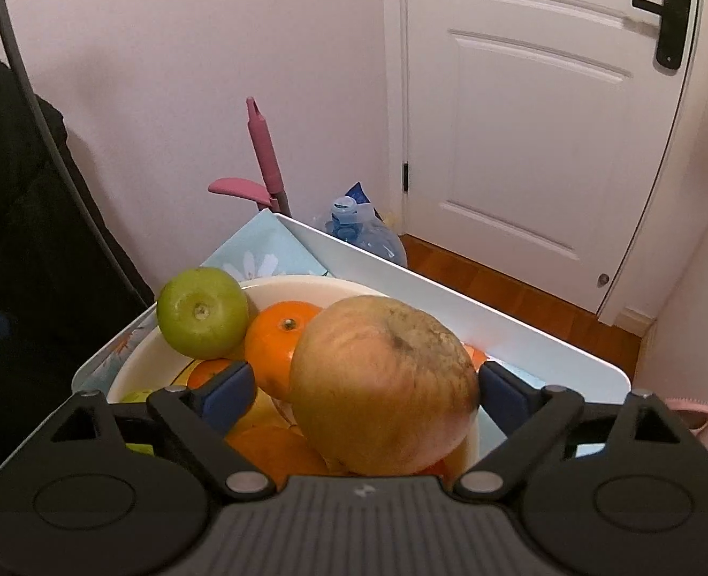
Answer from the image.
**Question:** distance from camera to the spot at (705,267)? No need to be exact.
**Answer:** About 69 cm

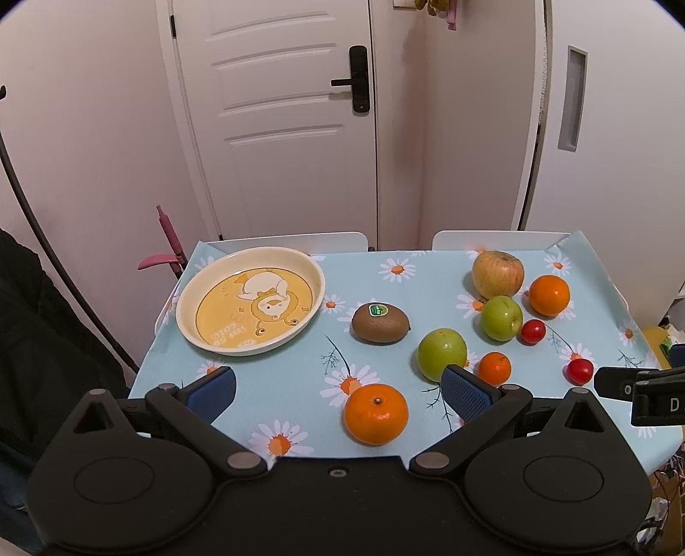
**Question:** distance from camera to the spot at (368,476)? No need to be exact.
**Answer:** About 6 cm

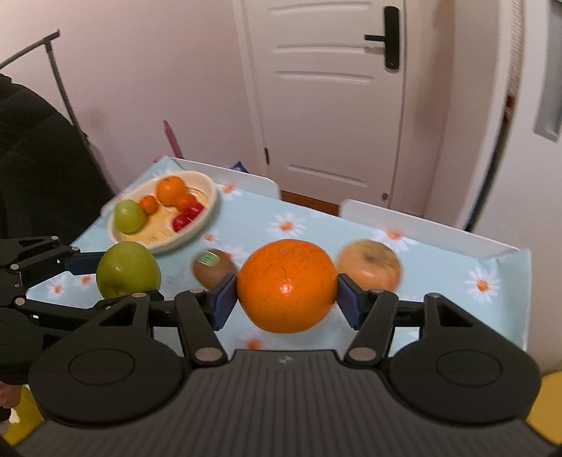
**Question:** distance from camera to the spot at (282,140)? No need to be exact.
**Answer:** About 144 cm

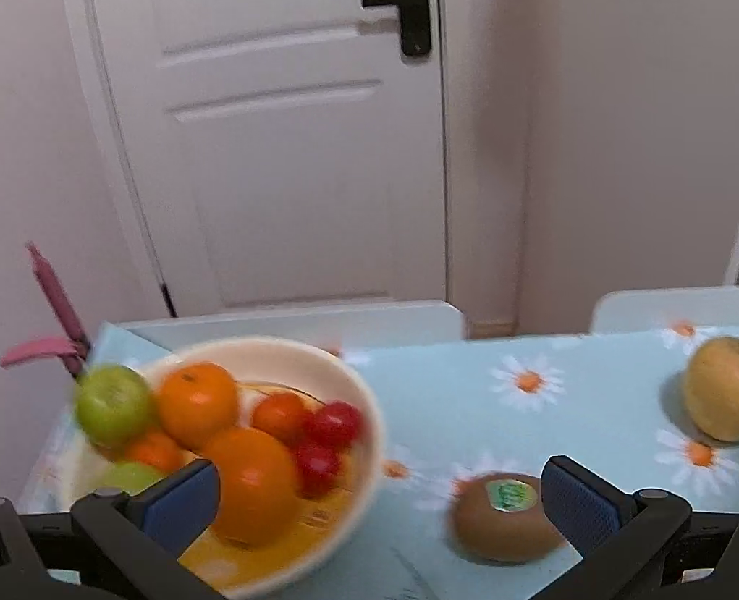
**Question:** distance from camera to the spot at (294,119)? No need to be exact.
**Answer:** About 116 cm

